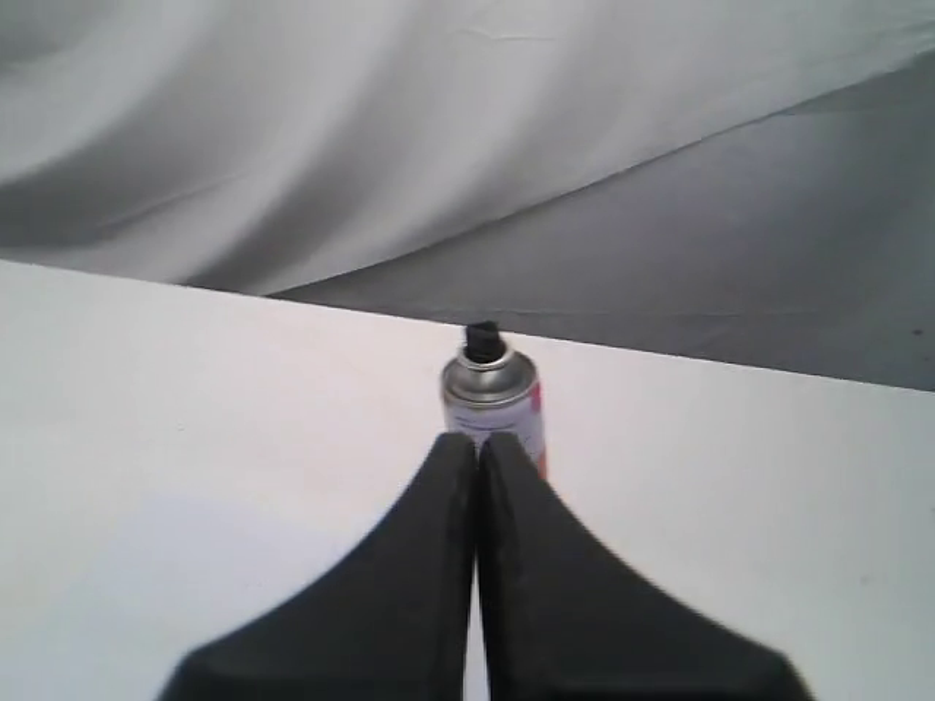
The depth of the can is 15 in.
